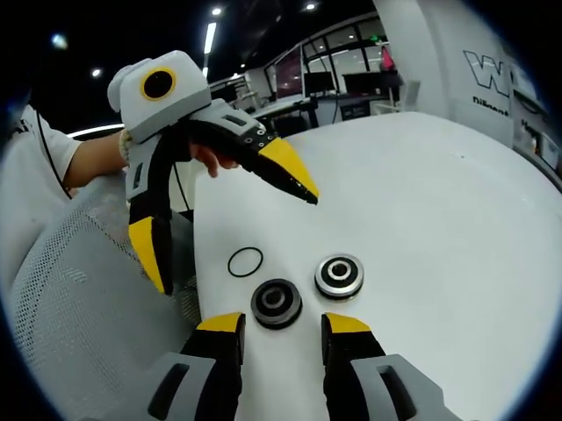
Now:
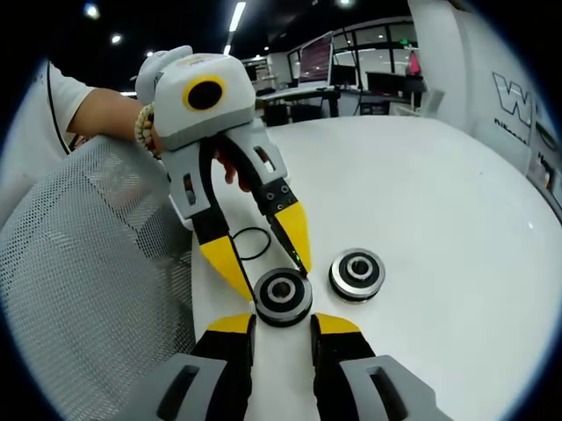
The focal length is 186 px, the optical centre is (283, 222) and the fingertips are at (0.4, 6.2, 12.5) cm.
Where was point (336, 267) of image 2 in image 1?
[319, 272]
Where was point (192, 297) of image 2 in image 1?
[201, 317]
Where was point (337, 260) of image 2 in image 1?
[320, 266]
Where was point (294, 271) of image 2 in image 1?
[283, 280]
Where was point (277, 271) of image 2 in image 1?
[269, 282]
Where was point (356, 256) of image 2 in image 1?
[335, 261]
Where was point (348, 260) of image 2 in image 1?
[328, 265]
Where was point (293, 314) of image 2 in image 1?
[286, 317]
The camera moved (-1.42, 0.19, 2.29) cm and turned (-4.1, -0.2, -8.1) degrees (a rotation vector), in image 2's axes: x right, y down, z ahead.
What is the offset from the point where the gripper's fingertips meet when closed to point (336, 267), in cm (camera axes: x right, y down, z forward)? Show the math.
In image 1: (319, 272)
Lens distortion: too large to triangulate
Depth by eye ≈ 13.0 cm
Right of the camera ≈ 3.9 cm
Down from the camera ≈ 3.3 cm
Offset = (right, down, depth) - fingertips = (3.9, 3.3, 13.0) - (0.4, 6.2, 12.5) = (3.5, -2.9, 0.5) cm
Would closing now pinch that exact spot? no
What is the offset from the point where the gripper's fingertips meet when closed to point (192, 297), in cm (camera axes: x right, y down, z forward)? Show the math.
In image 1: (201, 317)
Lens distortion: too large to triangulate
Depth by eye ≈ 14.4 cm
Right of the camera ≈ -8.2 cm
Down from the camera ≈ 6.8 cm
Offset = (right, down, depth) - fingertips = (-8.2, 6.8, 14.4) - (0.4, 6.2, 12.5) = (-8.6, 0.6, 1.9) cm
Would closing now pinch that exact spot? no
